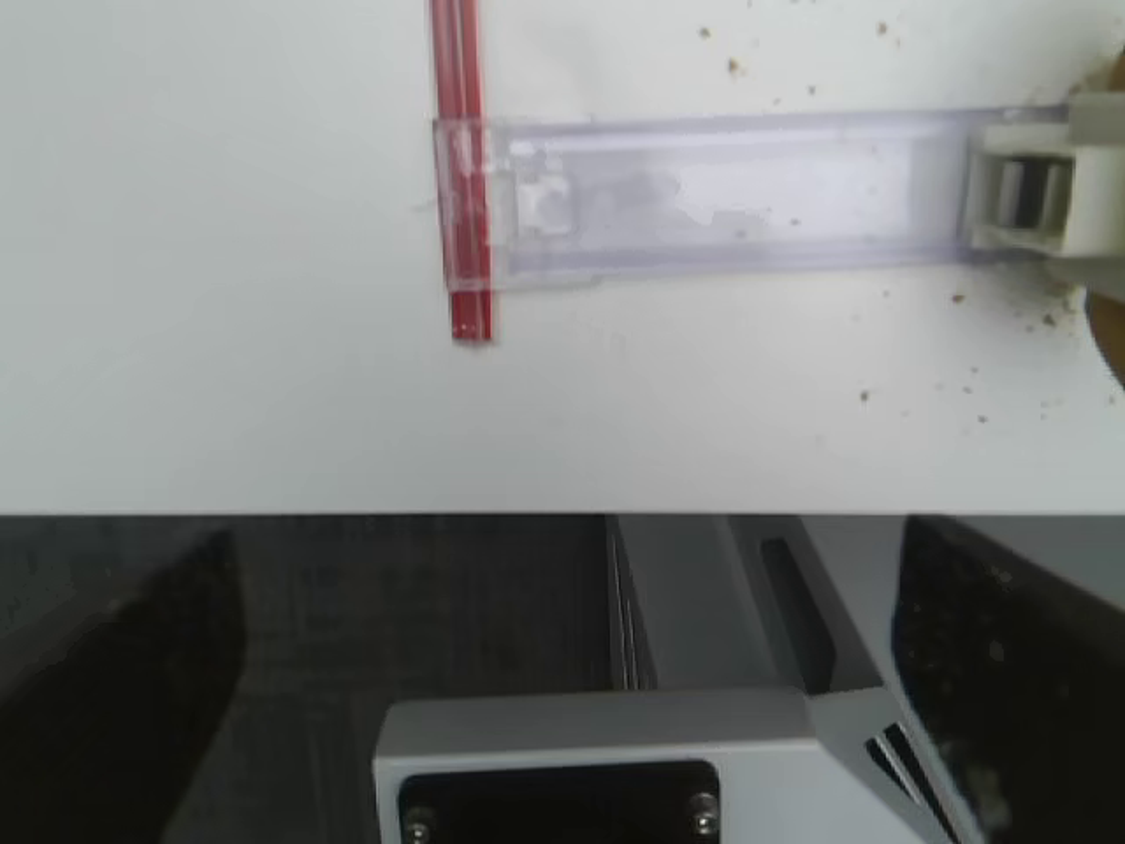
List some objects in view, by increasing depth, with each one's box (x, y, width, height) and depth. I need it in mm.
red stick: [431, 0, 61, 341]; 198 mm
clear plastic strip: [438, 109, 624, 181]; 206 mm

